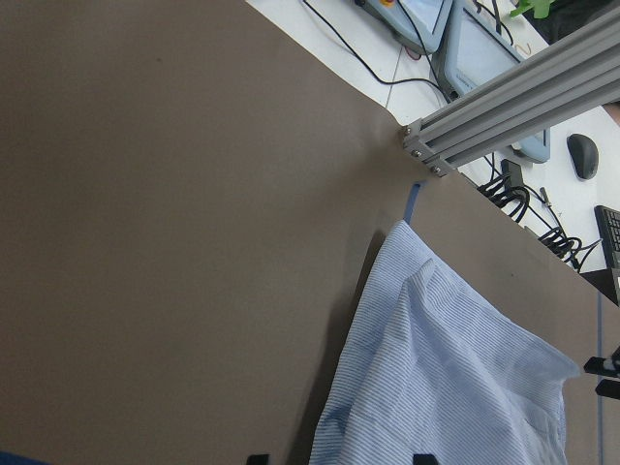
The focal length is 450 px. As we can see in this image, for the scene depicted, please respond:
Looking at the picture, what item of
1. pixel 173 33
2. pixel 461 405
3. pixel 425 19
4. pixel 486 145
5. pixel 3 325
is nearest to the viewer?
pixel 3 325

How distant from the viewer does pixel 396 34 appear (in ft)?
2.400

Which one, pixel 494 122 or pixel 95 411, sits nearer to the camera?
pixel 95 411

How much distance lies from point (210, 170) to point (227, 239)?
0.184 ft

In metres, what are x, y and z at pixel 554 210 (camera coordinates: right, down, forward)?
(0.484, -0.048, 0.893)

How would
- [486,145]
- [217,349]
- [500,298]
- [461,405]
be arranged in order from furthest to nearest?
[500,298] → [486,145] → [461,405] → [217,349]

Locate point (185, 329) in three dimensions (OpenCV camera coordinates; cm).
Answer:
(-8.6, 6.5, 30.9)

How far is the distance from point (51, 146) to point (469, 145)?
1.226 ft

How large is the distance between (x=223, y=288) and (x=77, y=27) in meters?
0.214

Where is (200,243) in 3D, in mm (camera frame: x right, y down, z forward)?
(-81, 6, 332)

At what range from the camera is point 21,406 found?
0.247m

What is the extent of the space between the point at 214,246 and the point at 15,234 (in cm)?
12.6

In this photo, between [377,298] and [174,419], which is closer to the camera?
[174,419]

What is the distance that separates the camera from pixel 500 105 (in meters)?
0.414

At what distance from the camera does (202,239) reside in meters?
0.334

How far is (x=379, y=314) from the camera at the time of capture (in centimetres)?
40.1

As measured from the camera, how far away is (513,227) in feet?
1.942

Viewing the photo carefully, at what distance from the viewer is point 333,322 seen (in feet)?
1.259

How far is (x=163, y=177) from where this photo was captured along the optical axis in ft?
1.079

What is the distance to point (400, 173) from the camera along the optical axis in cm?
48.5

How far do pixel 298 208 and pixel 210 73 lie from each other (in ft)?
0.444

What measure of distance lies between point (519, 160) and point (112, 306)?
0.801 metres

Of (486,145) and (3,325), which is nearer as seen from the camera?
(3,325)
